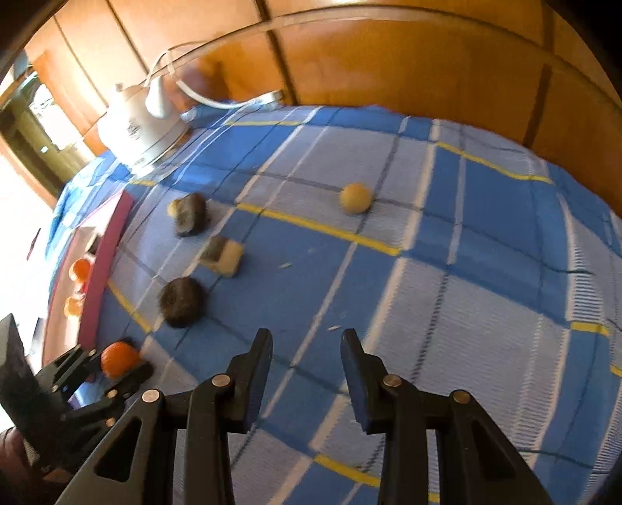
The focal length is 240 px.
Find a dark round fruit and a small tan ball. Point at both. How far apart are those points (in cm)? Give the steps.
Dark round fruit: pixel (182, 300), depth ≈ 16.8 cm
Small tan ball: pixel (355, 197), depth ≈ 18.2 cm
Difference in the image plane ≈ 15.9 cm
Depth difference = 18.2 - 16.8 = 1.4 cm
Straight-line distance = sqrt(difference in the image plane^2 + depth difference^2) = sqrt(15.9^2 + 1.4^2) = 16.0 cm
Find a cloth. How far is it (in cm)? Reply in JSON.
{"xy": [480, 270], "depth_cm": 14.6}
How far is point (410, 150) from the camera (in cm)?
21.3
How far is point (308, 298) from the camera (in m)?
0.171
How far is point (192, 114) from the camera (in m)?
0.424
